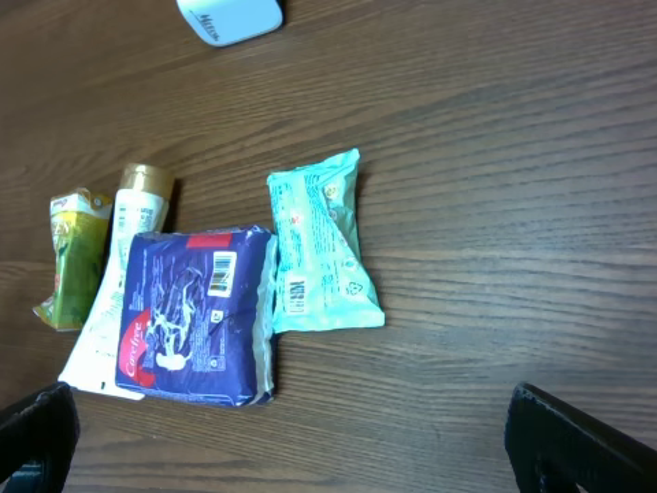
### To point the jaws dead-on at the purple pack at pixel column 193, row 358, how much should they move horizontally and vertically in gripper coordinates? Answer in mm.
left by 69 and down by 133

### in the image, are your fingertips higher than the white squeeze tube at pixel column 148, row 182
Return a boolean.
False

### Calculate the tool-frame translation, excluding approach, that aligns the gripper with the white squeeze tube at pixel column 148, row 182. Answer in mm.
left by 128 and down by 44

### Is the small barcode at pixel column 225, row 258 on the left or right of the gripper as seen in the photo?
left

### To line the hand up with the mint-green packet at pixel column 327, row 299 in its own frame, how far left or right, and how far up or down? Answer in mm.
right by 27 and down by 96

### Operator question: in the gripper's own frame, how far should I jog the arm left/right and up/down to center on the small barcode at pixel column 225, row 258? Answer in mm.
left by 47 and down by 72

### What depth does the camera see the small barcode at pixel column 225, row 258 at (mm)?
322

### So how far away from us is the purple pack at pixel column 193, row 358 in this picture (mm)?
315

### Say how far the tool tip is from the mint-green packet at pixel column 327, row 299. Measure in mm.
224

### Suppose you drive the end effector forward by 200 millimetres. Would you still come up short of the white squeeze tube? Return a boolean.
True

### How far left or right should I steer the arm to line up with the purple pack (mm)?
left by 69

